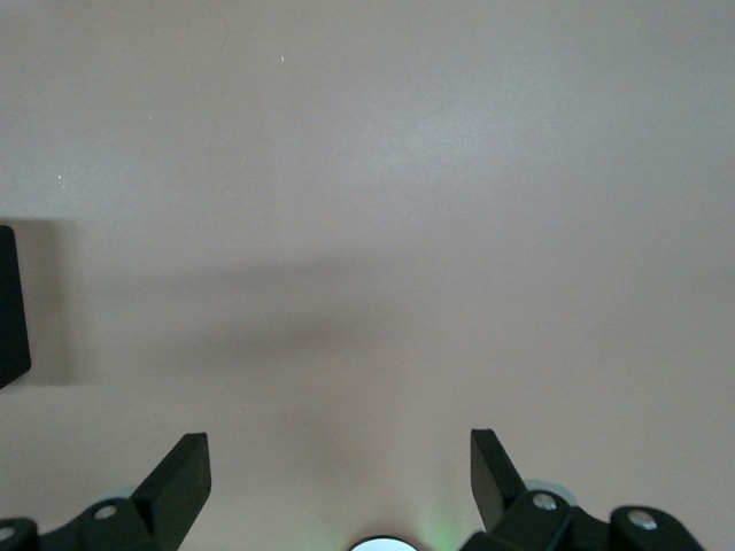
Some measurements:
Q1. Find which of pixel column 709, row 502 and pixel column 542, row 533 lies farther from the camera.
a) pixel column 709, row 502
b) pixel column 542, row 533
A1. a)

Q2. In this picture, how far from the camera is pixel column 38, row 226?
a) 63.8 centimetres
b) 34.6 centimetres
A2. a)

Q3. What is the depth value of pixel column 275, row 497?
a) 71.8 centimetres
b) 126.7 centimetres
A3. a)

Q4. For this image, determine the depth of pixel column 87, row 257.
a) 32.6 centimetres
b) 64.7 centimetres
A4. b)

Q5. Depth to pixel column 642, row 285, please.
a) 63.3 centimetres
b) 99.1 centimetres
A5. a)

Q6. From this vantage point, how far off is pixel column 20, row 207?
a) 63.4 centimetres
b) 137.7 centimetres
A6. a)

